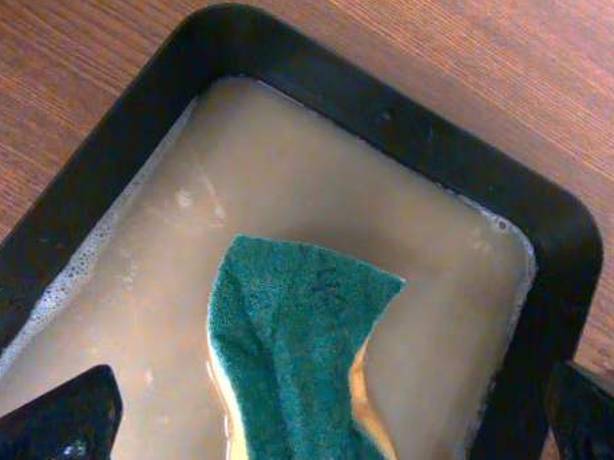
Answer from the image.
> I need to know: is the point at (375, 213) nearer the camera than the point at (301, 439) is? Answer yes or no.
No.
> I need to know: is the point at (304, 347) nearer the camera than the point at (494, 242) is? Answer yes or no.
Yes.
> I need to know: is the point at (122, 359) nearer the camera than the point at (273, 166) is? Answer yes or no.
Yes.
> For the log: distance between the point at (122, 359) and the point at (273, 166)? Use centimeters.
10.0
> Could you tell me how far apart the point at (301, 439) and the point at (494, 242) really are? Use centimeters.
12.5
